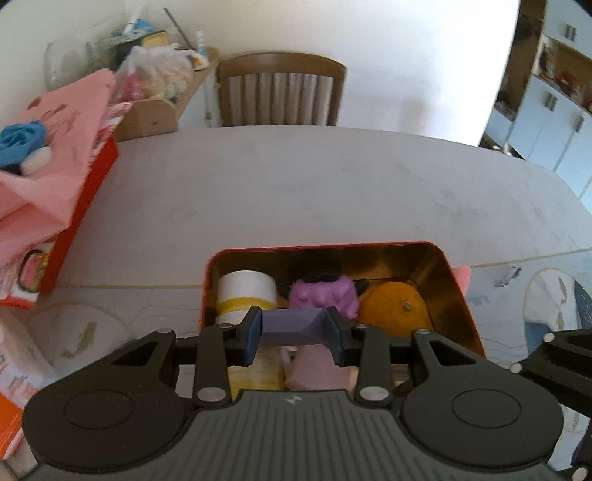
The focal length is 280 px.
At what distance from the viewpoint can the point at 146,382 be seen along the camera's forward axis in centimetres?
5.8

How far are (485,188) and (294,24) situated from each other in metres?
0.847

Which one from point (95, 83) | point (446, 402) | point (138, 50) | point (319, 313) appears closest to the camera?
point (446, 402)

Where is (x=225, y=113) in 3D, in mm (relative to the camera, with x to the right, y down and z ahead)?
(-246, -488, 915)

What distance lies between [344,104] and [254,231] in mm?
956

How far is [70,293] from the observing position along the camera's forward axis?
222 mm

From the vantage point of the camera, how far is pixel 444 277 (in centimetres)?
19.5

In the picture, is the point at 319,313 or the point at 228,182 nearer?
the point at 319,313

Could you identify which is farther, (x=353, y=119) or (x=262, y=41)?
(x=353, y=119)

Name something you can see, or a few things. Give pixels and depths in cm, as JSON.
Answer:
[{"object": "purple faceted block", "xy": [294, 325], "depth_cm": 13.4}]

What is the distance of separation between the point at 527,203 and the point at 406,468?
543 mm

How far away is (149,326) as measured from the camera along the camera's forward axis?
0.212 meters

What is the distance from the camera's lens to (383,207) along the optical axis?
1.060ft

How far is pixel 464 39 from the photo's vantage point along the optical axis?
2.436ft

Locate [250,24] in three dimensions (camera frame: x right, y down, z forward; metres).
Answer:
(-0.150, -0.781, 0.735)

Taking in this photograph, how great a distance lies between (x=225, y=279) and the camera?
0.190 meters

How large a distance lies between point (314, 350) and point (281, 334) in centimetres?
5.3

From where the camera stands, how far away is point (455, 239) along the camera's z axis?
11.64 inches
